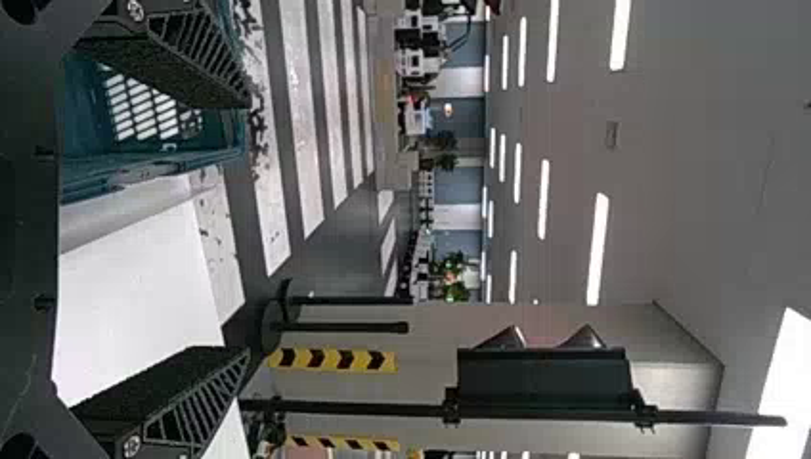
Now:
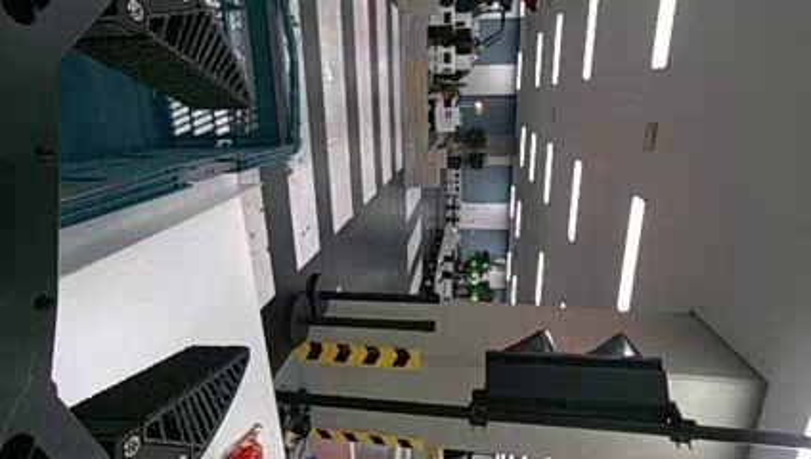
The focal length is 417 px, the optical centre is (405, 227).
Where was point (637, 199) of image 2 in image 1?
[602, 196]
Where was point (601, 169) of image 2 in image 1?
[568, 168]
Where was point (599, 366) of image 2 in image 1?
[566, 358]
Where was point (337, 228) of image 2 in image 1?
[308, 233]
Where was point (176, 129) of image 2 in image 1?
[119, 133]
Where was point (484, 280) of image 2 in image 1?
[459, 280]
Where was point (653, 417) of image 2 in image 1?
[617, 405]
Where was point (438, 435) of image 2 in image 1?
[414, 435]
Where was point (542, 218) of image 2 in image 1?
[513, 218]
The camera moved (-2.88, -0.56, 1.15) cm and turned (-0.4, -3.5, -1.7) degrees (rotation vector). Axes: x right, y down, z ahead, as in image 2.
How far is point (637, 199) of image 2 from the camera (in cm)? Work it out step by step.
Match in image 1: (602, 196)
Lens distortion: small
Corrected for the turn = (602, 196) rotated by (0.4, 3.5, 1.7) degrees = (635, 198)
Parallax in x = 635 − 637 = -2 px, too small to triangulate
Estimated depth ≈ 391.3 cm
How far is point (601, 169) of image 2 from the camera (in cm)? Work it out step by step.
Match in image 1: (568, 168)
Lens distortion: small
Corrected for the turn = (568, 168) rotated by (0.4, 3.5, 1.7) degrees = (600, 169)
Parallax in x = 600 − 601 = -1 px, too small to triangulate
Estimated depth ≈ 510.0 cm
